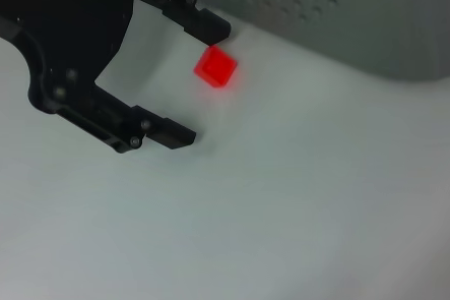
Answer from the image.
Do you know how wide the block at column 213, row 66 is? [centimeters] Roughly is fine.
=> 2 cm.
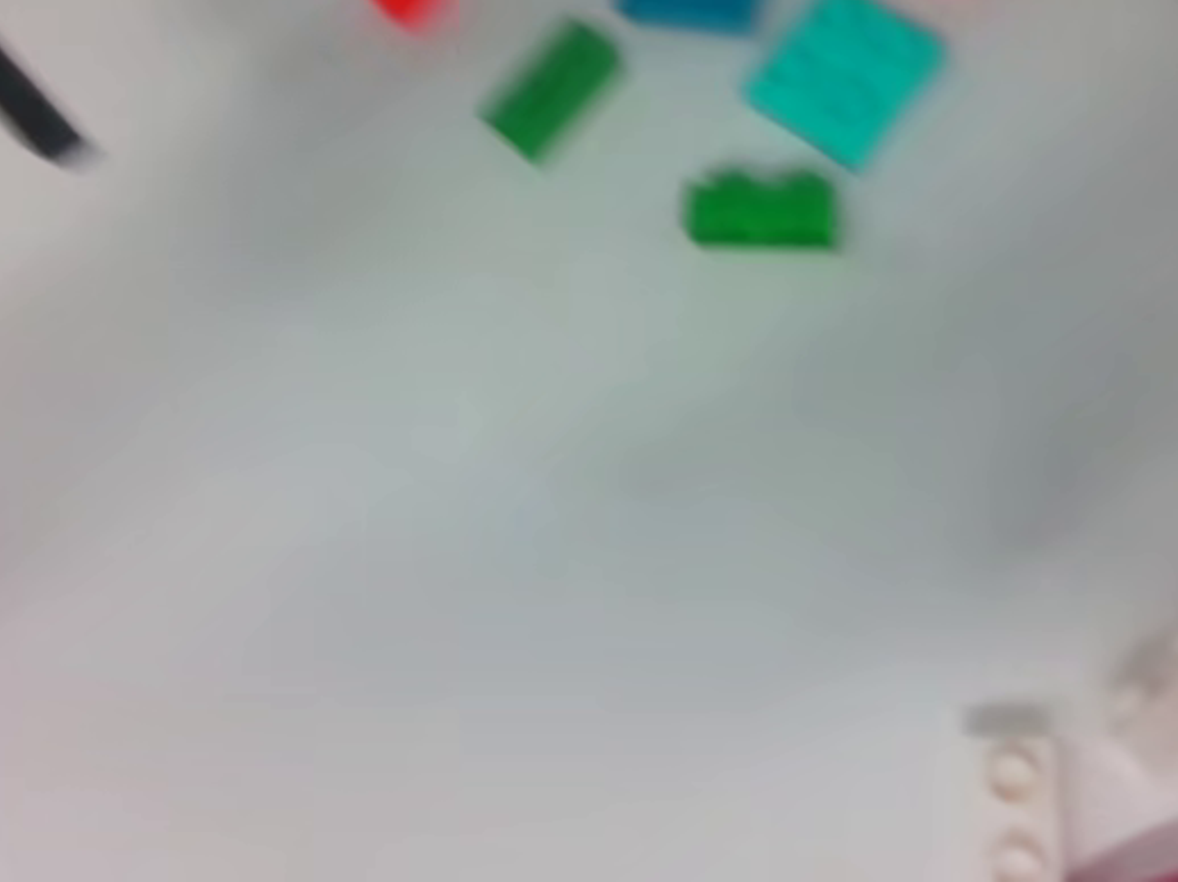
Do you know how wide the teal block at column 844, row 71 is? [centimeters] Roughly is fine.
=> 3 cm.
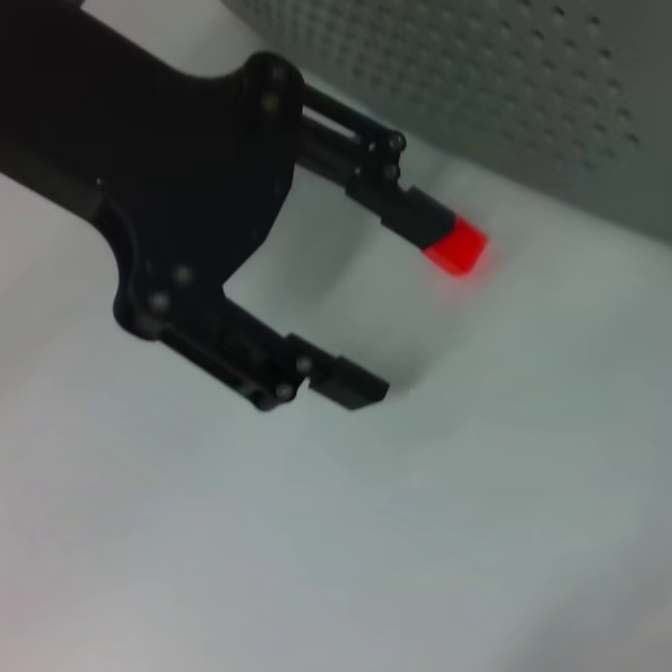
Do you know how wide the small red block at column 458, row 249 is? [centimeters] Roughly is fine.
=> 2 cm.
